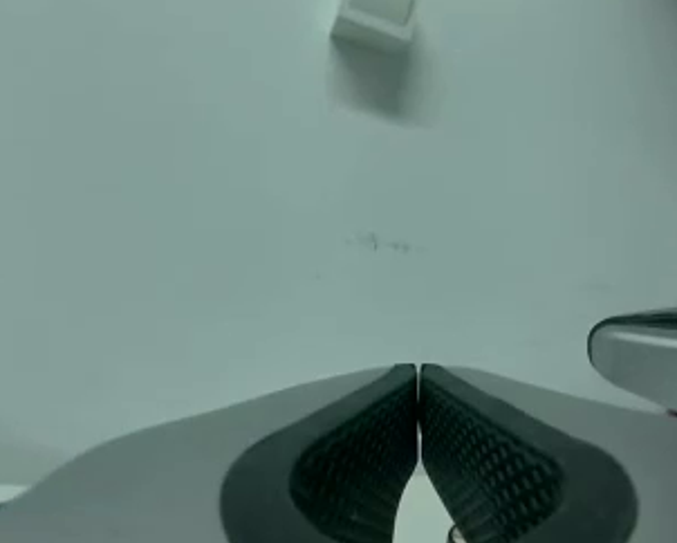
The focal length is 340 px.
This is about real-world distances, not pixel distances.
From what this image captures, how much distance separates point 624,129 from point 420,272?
523 mm

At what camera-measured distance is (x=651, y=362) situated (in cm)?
10.2

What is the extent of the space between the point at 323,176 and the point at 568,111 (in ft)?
1.393

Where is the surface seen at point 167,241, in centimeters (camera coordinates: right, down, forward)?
(-18.2, -2.7, 35.4)

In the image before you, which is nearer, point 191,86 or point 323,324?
point 191,86

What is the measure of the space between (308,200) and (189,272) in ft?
0.491

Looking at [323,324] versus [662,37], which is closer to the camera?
[323,324]

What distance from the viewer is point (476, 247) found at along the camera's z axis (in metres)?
0.436

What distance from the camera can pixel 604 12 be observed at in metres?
0.406

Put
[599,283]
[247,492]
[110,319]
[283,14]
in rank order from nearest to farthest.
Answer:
1. [247,492]
2. [283,14]
3. [110,319]
4. [599,283]

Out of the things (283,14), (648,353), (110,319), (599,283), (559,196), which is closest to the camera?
(648,353)

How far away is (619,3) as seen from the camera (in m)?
0.410

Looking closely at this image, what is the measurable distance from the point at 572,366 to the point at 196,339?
0.613 m

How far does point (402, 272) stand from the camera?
16.46 inches

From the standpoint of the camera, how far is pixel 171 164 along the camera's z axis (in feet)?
1.109

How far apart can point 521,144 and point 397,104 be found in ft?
0.673

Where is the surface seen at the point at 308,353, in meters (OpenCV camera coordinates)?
(-0.036, 0.097, 0.411)

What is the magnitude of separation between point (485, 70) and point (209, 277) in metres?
0.443

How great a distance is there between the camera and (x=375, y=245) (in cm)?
40.3

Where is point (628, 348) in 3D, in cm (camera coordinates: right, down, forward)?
(11.7, 3.9, 11.1)

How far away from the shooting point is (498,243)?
445mm

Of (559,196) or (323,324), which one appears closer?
(323,324)

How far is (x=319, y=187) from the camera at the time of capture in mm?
375
